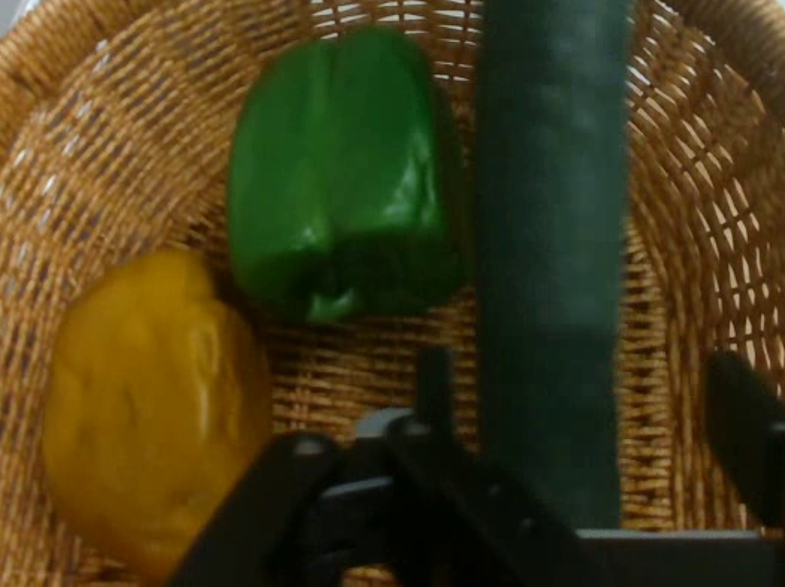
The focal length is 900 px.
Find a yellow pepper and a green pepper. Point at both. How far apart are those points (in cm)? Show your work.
Yellow pepper: at (150, 399), depth ≈ 23.4 cm
Green pepper: at (347, 178), depth ≈ 23.6 cm
Gap in the image plane ≈ 7.6 cm
Depth gap = 23.6 − 23.4 = 0.2 cm
Total distance = √(gap in the image plane² + depth gap²) = √(7.6² + 0.2²) = 7.6 cm
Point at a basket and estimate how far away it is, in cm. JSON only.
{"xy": [727, 169], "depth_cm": 25.6}
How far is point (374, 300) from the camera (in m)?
0.26
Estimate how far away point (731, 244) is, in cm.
25.6
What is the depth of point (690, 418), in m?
0.26
